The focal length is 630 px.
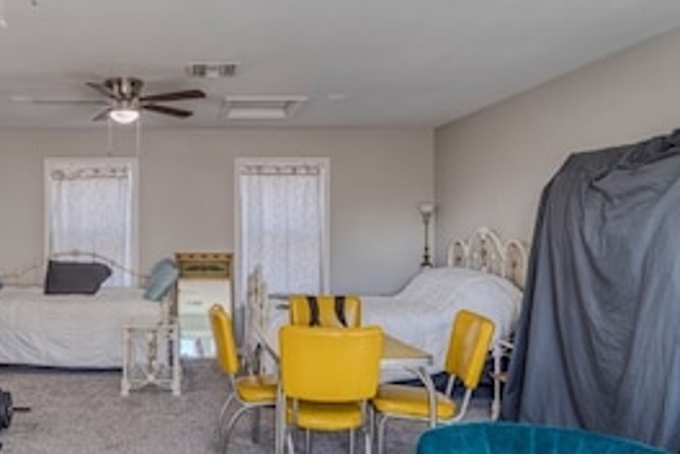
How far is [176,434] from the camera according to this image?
4.01 m

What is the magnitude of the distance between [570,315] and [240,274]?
12.2 feet

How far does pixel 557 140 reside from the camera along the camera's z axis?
5173mm

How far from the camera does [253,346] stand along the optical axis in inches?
173

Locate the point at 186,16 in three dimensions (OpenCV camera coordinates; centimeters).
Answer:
(-83, -111, 323)

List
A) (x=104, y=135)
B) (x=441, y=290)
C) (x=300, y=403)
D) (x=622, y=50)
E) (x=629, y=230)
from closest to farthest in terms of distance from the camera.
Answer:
(x=300, y=403) < (x=629, y=230) < (x=622, y=50) < (x=441, y=290) < (x=104, y=135)

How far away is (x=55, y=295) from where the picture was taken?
5927 mm

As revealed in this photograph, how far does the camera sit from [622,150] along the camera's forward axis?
412cm

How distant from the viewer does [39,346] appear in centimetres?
531

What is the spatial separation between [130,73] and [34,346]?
2835 mm

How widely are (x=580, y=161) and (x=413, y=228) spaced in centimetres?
317

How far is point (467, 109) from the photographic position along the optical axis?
20.9ft

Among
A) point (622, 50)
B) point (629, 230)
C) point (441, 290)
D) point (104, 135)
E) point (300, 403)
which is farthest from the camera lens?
point (104, 135)

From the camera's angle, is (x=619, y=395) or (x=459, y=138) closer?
(x=619, y=395)

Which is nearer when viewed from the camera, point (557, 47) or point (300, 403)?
point (300, 403)

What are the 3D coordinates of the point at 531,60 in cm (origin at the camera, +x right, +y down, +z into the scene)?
(115, -109, 465)

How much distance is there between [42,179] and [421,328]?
4337 millimetres

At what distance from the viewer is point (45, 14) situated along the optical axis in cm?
297

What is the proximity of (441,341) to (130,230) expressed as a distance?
354 centimetres

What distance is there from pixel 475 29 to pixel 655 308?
5.61 ft

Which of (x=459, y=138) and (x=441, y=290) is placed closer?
(x=441, y=290)

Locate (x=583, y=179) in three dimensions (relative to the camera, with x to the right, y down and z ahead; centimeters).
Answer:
(132, -27, 422)

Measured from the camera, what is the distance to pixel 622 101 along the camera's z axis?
4.49 metres
